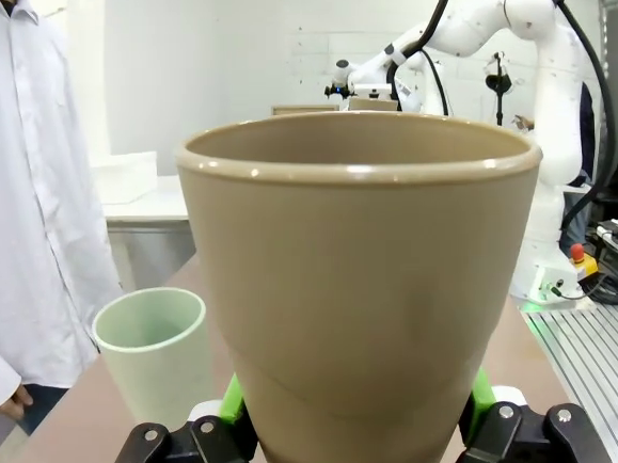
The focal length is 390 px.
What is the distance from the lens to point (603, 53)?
2.88 metres

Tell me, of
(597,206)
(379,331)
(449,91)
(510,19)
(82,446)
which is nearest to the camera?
(379,331)

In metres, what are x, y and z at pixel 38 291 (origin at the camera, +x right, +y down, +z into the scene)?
(-0.421, 0.089, 0.495)

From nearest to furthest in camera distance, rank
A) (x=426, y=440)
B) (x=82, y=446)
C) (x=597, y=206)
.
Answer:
(x=426, y=440), (x=82, y=446), (x=597, y=206)

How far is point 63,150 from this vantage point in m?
0.56

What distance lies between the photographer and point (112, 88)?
1.79 meters

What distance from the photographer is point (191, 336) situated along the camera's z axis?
0.25 metres

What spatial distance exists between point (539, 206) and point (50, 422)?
3.124 feet

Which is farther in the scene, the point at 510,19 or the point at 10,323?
the point at 510,19

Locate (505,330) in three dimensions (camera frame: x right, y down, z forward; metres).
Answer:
(0.280, 0.140, 0.492)

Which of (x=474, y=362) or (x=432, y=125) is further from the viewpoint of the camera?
(x=432, y=125)

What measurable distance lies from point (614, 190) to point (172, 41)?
3.55m

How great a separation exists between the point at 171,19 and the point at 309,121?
9.290 ft

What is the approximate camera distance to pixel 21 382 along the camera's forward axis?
19.30 inches

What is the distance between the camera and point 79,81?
170.4cm

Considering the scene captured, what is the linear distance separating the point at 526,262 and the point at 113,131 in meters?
1.96

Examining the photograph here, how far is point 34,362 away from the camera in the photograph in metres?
0.50

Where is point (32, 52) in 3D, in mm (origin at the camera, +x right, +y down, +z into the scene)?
(-453, -297, 470)

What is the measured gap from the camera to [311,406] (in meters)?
0.07

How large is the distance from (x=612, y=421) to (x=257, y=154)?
0.68 metres

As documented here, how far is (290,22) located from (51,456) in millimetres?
3674

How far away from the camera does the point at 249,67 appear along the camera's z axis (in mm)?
3459

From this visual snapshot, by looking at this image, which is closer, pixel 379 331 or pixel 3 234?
pixel 379 331
